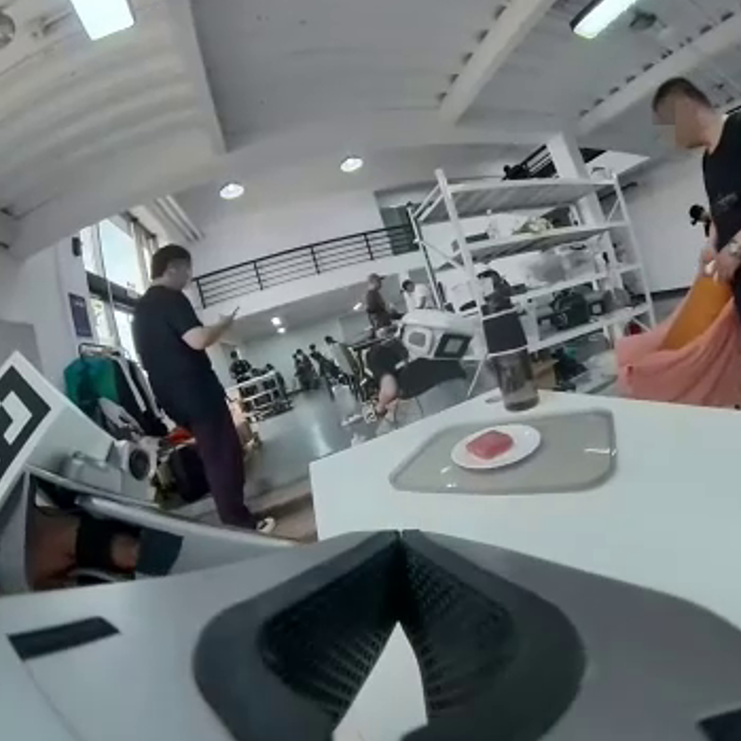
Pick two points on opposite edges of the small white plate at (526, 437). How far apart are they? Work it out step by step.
Real span ≈ 15.8 cm
Edge pixels: (451, 457), (540, 435)
Span in pixels = √((540 - 451)² + (457 - 435)²) = 92 px
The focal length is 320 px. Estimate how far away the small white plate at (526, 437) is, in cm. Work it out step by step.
Depth = focal length × real span / span in pixels = 320 × 15.8 / 92 = 55.0 cm
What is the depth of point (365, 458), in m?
0.714
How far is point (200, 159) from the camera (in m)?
1.838
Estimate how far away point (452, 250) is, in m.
2.281
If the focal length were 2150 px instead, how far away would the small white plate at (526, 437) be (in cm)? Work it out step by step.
Depth = focal length × real span / span in pixels = 2150 × 15.8 / 92 = 369.2 cm
